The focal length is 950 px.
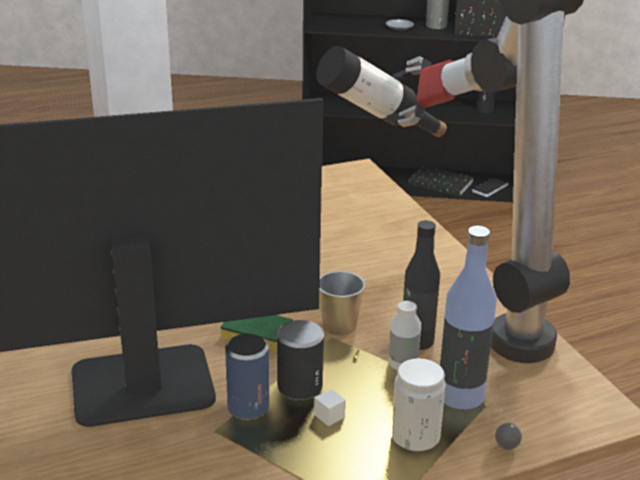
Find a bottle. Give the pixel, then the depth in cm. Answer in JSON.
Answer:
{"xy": [370, 87], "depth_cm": 171.2}

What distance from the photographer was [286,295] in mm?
1526

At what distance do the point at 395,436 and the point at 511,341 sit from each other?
0.31m

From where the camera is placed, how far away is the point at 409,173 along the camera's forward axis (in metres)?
3.67

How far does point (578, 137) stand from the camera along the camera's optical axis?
4.02 m

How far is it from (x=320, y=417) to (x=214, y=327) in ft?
1.02

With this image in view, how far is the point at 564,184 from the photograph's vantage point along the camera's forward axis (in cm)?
361.8

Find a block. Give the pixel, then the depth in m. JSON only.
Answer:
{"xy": [330, 407], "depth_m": 1.446}

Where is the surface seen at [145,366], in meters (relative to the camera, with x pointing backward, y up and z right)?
(-1.488, -0.198, -0.274)

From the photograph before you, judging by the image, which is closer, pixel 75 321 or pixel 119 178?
pixel 119 178

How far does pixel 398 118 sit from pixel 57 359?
737 millimetres

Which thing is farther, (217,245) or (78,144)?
(217,245)

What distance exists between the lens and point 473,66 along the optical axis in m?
1.59

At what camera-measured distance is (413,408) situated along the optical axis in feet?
4.49

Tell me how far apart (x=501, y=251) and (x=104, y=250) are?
1988 millimetres

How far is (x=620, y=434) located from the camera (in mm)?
1457

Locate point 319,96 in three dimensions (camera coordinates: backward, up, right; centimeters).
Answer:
(-354.0, 53.6, -0.2)

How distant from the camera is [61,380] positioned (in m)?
1.55

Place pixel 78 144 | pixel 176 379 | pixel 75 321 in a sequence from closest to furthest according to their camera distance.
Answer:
pixel 78 144
pixel 75 321
pixel 176 379
